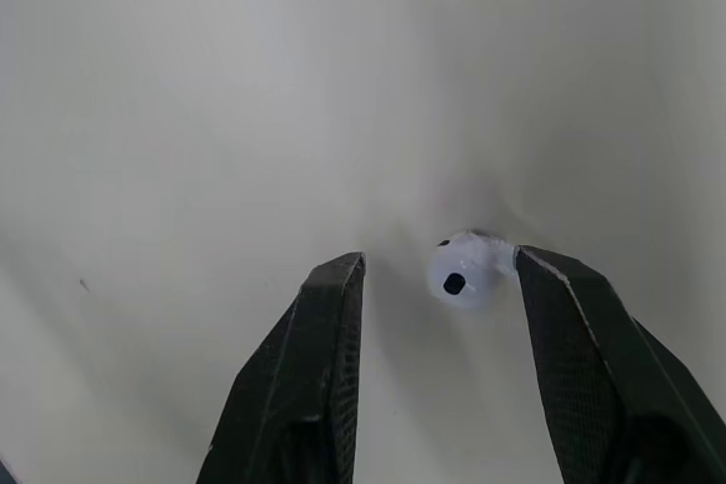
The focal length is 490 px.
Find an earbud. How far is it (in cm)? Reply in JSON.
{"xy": [467, 265], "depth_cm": 10.9}
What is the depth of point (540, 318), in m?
0.086
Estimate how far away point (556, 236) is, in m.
0.106
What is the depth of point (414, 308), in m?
0.114
